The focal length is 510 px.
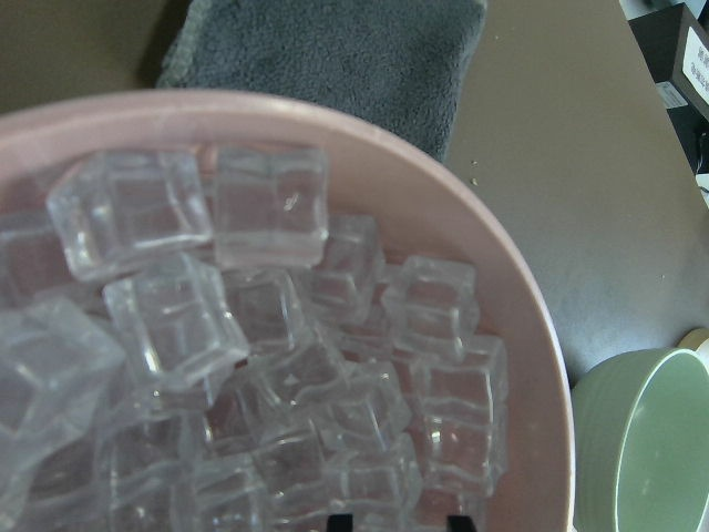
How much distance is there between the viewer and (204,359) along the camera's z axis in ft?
0.36

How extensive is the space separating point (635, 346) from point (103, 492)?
37.3 cm

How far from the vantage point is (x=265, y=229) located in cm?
10.9

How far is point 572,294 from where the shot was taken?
1.068ft

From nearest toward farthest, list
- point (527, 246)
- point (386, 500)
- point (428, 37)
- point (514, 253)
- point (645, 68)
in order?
point (514, 253) → point (386, 500) → point (428, 37) → point (527, 246) → point (645, 68)

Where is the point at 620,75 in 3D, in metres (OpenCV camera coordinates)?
(0.182, -0.129, 0.350)

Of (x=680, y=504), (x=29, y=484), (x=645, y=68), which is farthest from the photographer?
(x=645, y=68)

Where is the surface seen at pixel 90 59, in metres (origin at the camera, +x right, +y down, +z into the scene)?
(-0.083, -0.064, 0.159)

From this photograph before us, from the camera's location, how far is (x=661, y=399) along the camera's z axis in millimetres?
336

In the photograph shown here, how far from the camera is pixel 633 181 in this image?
0.37 meters

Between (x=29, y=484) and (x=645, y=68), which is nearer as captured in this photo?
(x=29, y=484)

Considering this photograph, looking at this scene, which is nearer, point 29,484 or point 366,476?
point 29,484

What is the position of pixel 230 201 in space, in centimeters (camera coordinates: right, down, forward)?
(-2.6, -1.3, 10.6)

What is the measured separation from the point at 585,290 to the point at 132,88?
289mm

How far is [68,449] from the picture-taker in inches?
4.28

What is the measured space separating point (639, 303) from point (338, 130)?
1.169ft

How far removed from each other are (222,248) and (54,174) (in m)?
0.03

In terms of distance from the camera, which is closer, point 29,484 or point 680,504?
point 29,484

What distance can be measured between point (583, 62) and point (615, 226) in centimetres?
11.2

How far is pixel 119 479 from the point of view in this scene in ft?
0.39

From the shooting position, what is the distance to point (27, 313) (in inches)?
3.85

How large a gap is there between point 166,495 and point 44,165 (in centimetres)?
8.6

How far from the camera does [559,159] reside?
31.2 cm
